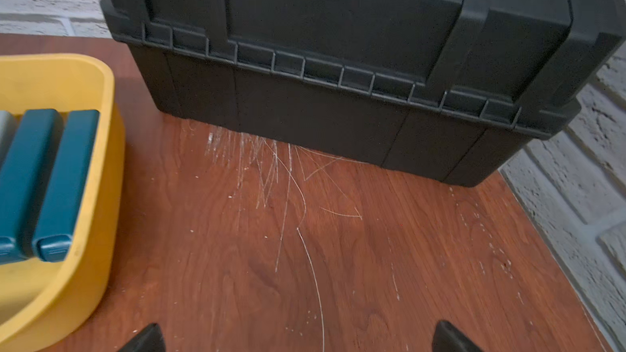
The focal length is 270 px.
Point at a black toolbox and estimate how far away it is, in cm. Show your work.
Position in the image: (402, 60)
Edges: (138, 67), (597, 67)
Apparent size = 597 - 138 = 459 px
True size ≈ 38.2 cm
Depth = focal length * true size / apparent size = 270 * 38.2 / 459 = 22.5 cm
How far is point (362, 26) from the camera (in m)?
0.199
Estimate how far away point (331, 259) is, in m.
0.241
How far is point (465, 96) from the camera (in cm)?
21.6
